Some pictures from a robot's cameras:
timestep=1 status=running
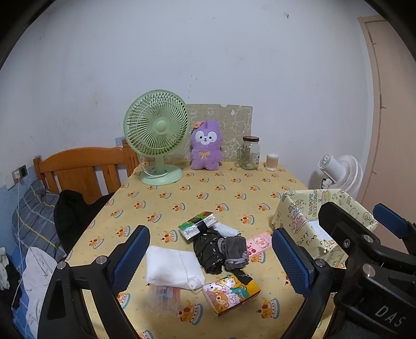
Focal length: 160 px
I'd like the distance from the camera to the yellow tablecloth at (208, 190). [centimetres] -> 52.9 cm
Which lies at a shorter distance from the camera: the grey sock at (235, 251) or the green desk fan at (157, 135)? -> the grey sock
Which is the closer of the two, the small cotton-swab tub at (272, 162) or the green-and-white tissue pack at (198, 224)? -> the green-and-white tissue pack
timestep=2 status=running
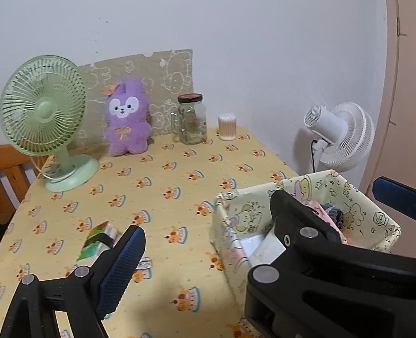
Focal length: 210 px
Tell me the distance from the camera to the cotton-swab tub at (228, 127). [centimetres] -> 64.5 cm
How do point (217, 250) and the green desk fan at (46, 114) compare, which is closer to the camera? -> point (217, 250)
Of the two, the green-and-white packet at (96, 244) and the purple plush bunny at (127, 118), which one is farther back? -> the purple plush bunny
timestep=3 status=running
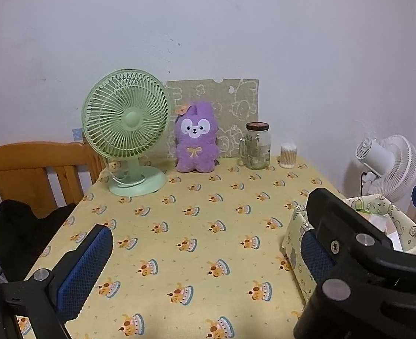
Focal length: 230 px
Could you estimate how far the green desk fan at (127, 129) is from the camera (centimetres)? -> 48.5 cm
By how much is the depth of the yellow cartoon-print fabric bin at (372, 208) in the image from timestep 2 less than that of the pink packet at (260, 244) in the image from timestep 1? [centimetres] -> 8.3 cm
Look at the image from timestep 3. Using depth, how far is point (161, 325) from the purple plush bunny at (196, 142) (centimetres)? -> 53.7 cm
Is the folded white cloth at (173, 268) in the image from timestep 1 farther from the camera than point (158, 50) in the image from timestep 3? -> no
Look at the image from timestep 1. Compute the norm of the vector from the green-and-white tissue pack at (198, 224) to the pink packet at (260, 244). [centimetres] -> 13.4 cm
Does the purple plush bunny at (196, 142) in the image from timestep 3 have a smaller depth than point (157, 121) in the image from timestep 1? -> no
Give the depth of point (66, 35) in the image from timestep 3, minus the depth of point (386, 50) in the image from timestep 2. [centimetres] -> -15.0 cm
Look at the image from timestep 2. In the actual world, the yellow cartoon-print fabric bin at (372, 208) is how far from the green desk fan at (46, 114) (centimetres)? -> 58.1 cm
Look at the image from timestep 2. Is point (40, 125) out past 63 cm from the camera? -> no
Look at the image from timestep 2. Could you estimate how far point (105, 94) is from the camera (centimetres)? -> 58.0 cm
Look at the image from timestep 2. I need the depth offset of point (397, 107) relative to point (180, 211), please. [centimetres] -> 39.5 cm
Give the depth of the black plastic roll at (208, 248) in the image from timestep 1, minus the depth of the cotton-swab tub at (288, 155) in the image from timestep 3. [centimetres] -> -45.3 cm
